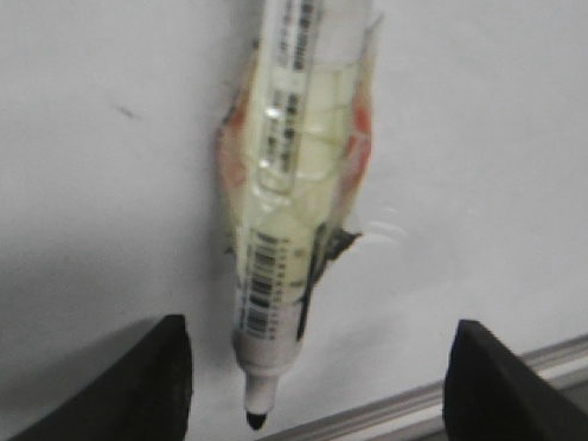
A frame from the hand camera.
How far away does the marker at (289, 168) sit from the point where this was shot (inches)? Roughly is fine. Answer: About 4 in
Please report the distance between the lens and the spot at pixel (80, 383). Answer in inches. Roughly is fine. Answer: About 5 in
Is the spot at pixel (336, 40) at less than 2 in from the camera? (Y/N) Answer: N
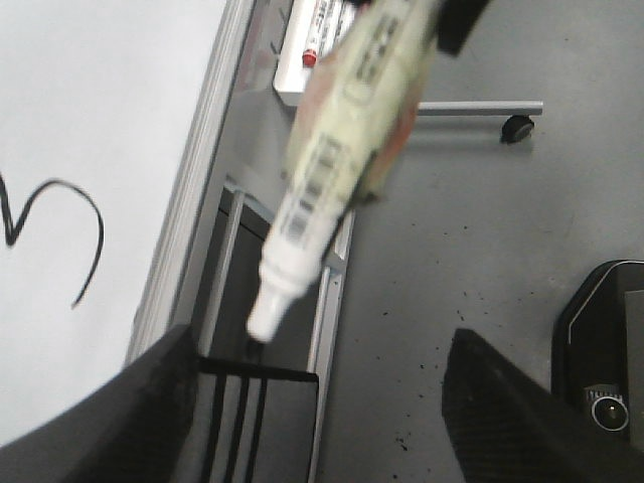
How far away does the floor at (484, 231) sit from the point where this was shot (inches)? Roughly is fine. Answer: About 42 in
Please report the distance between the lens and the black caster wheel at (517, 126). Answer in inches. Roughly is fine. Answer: About 43 in
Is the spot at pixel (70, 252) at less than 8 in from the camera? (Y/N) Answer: N
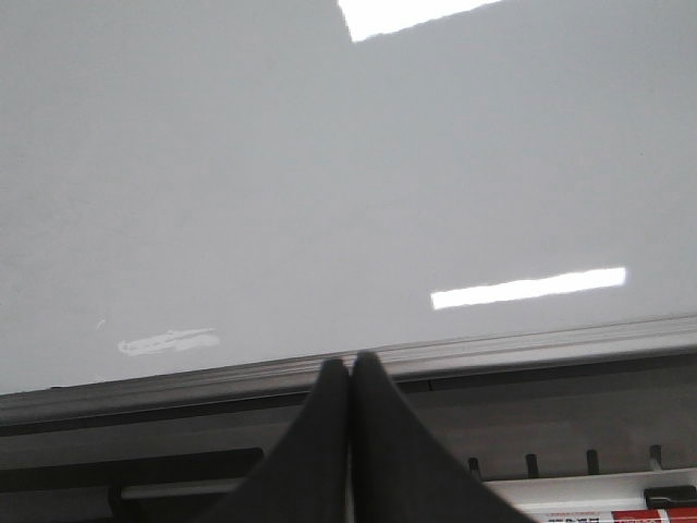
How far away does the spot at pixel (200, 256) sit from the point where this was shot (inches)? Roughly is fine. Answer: About 14 in
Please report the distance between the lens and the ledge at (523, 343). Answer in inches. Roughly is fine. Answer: About 12 in
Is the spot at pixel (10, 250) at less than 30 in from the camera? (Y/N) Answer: Y
